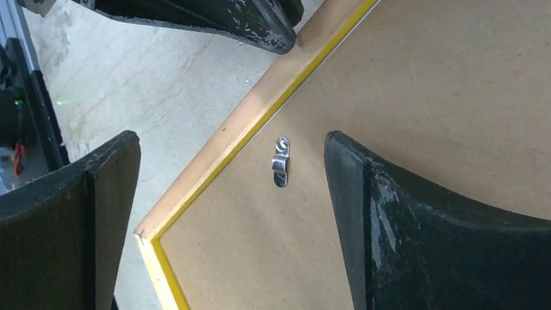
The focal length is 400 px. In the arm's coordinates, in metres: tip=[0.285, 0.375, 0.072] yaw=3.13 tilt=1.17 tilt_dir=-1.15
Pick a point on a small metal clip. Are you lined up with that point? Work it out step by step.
Small metal clip: at (280, 157)
Spot straight below the gripper: (304, 137)
Offset right in the image ≈ -0.014 m
Offset up in the image ≈ -0.009 m
Image right, in the arm's axes = (cos(yaw), sin(yaw)) = (cos(3.13), sin(3.13)) = (-1.000, 0.012)
Image up, in the arm's axes = (-sin(yaw), cos(yaw)) = (-0.012, -1.000)
Move = offset right × image right + offset up × image up = -0.014 × (-1.000, 0.012) + (-0.009) × (-0.012, -1.000) = (0.014, 0.009) m
Target = tip + move = (0.285, 0.375) + (0.014, 0.009) = (0.299, 0.384) m
Distance to move = √(0.014² + 0.009²) = 0.017 m
Lined up (within 0.02 m)? 0.017 < 0.02, so yes
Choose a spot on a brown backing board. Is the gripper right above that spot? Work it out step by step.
Brown backing board: at (465, 82)
Spot straight below the gripper: (304, 137)
Offset right in the image ≈ 0.068 m
Offset up in the image ≈ 0.020 m
Image right, in the arm's axes = (cos(yaw), sin(yaw)) = (cos(3.13), sin(3.13)) = (-1.000, 0.012)
Image up, in the arm's axes = (-sin(yaw), cos(yaw)) = (-0.012, -1.000)
Move = offset right × image right + offset up × image up = 0.068 × (-1.000, 0.012) + 0.020 × (-0.012, -1.000) = (-0.068, -0.019) m
Target = tip + move = (0.285, 0.375) + (-0.068, -0.019) = (0.217, 0.356) m
Distance to move = √((-0.068)² + (-0.019)²) = 0.071 m
Lined up (within 0.02 m)? 0.071 ≥ 0.02, so no
